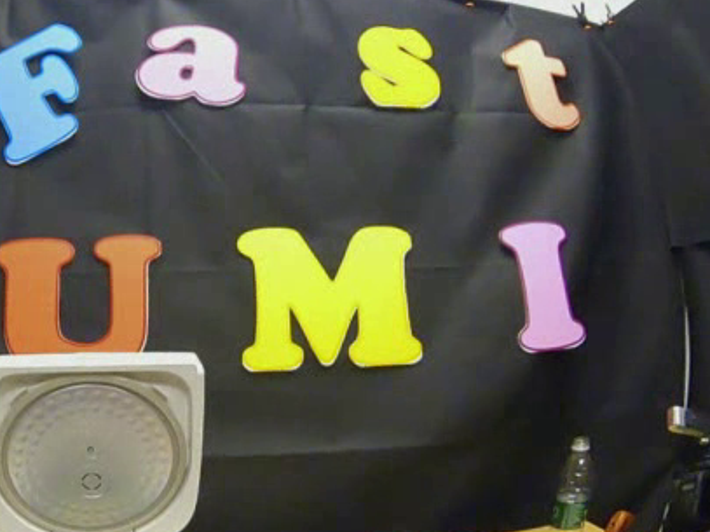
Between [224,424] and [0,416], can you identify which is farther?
[224,424]

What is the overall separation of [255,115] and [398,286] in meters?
0.475

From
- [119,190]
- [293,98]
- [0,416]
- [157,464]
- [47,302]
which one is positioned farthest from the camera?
[293,98]

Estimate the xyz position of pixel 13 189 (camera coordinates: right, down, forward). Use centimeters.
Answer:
(-63.9, -18.8, 91.4)

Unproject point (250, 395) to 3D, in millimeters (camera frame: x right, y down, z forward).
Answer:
(-184, 264, 968)

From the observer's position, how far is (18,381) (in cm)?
42.6

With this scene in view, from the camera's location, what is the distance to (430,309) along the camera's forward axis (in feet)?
3.605

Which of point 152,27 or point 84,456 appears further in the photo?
point 152,27

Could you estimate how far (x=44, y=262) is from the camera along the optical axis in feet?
2.967

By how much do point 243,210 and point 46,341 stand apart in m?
0.468

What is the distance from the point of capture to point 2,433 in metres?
0.416

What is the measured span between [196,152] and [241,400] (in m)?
0.547

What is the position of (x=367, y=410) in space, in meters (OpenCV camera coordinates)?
(0.033, 0.301, 1.016)

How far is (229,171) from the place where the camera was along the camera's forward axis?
3.461 feet

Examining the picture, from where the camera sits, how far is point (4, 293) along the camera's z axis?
34.16 inches

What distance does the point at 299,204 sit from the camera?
1.080m

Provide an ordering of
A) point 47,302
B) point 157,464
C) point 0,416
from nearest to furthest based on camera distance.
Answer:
point 0,416 < point 157,464 < point 47,302

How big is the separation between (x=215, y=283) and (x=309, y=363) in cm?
24.3

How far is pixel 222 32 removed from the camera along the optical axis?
110.2 centimetres

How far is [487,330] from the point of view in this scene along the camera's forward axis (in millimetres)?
1102

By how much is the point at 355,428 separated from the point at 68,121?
0.880 meters

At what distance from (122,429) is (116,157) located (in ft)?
2.330
